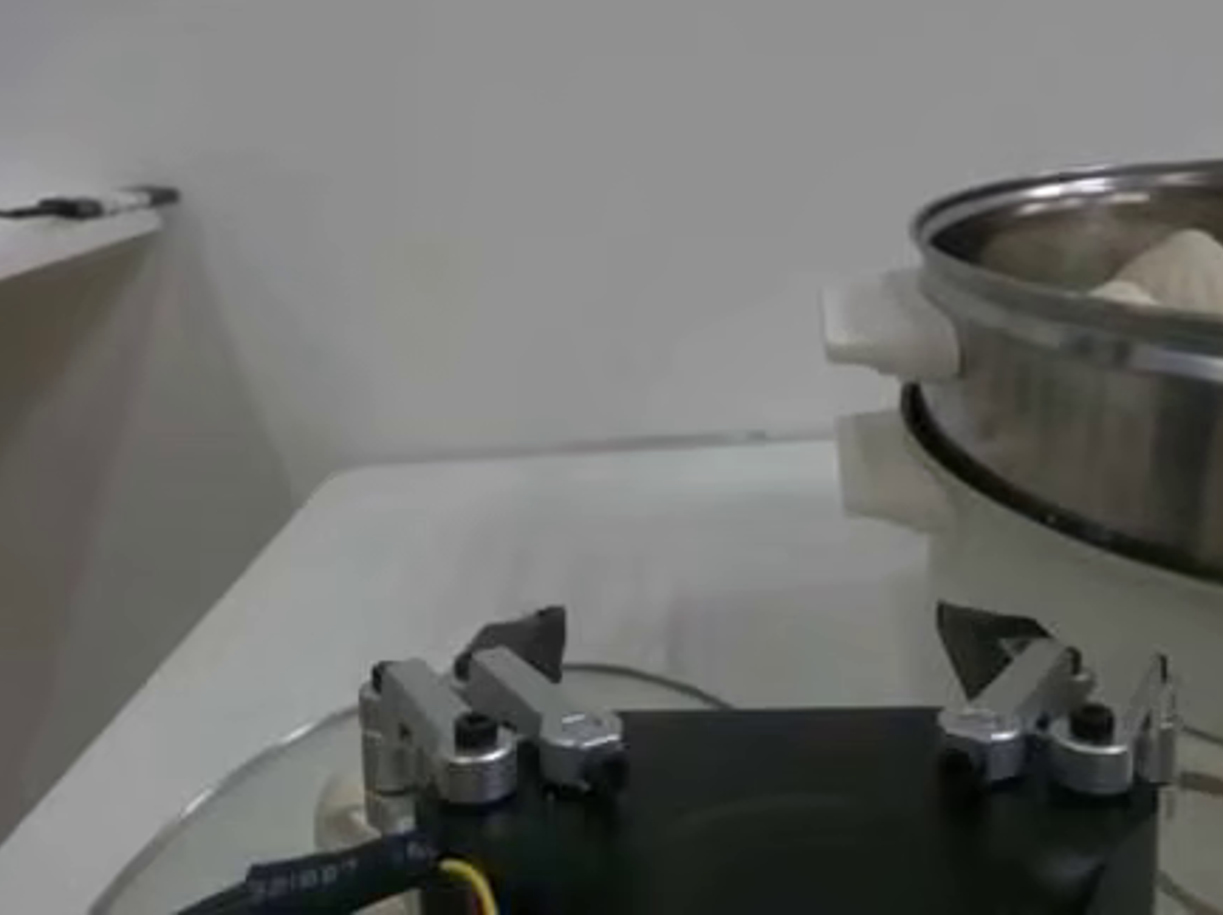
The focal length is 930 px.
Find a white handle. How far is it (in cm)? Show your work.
Pixel: (888, 331)
Edge pixels: (823, 326), (953, 326)
Apparent size = 953 - 823 = 130 px
Real size ≈ 4.7 cm
Depth = focal length · real size / apparent size = 930 · 4.7 / 130 = 33.6 cm
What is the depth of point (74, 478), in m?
0.737
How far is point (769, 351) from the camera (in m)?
0.694
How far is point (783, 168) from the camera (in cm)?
64.7
